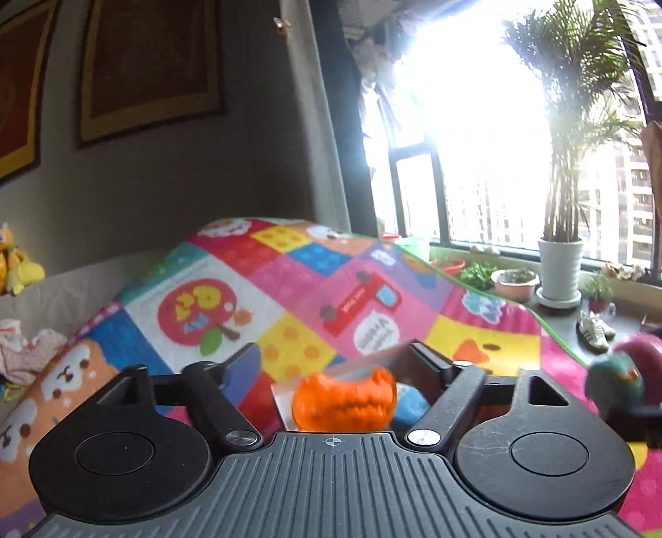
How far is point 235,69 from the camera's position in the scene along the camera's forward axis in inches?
44.89

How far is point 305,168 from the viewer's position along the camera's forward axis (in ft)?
2.538

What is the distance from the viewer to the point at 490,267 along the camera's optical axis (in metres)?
2.194

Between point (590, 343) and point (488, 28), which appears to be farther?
point (488, 28)

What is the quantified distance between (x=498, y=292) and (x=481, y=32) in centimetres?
189.8

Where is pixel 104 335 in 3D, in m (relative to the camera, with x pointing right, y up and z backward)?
(-0.347, -0.095, -0.377)

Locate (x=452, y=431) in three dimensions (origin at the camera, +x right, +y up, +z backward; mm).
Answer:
(29, -38, -64)

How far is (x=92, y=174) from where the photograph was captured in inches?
38.42

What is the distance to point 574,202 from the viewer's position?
135.6cm

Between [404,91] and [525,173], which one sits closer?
[525,173]

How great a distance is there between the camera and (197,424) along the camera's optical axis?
0.069m

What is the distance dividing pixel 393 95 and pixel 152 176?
1987mm

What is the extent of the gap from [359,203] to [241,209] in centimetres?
49.0

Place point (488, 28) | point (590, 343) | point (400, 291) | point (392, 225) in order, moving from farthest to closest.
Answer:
1. point (392, 225)
2. point (488, 28)
3. point (590, 343)
4. point (400, 291)

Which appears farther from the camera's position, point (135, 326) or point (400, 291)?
point (400, 291)

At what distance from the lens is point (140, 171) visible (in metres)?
1.065

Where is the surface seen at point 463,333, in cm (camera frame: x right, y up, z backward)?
(23.5, -10.7, -51.0)

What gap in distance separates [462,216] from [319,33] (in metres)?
2.282

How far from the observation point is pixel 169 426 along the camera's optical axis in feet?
0.198

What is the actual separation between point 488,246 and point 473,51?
1593 mm

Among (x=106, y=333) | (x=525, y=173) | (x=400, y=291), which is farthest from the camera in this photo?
(x=525, y=173)

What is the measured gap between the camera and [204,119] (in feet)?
3.769

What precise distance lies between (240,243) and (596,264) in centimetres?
212.4
